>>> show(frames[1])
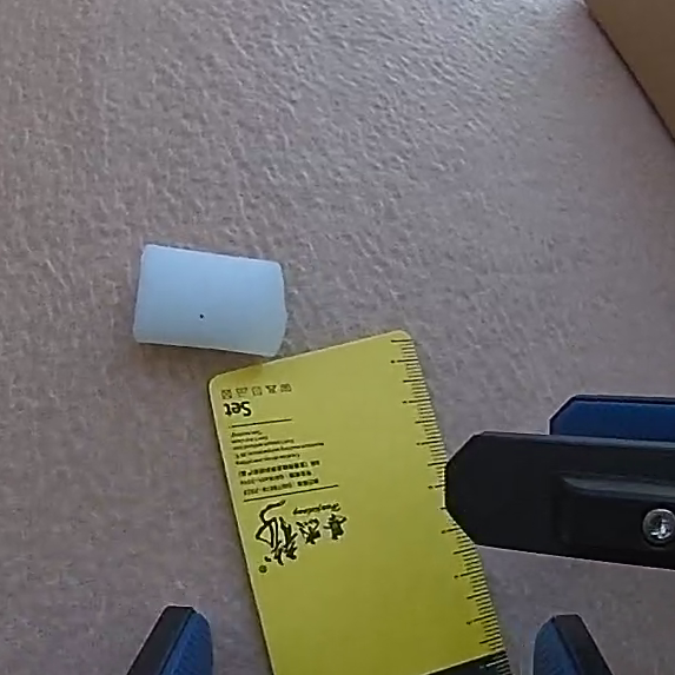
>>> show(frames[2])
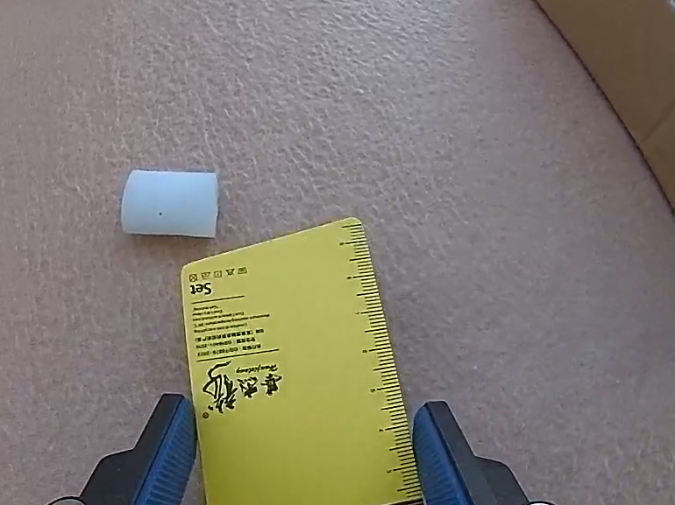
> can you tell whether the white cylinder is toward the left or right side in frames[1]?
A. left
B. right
A
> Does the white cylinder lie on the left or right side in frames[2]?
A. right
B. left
B
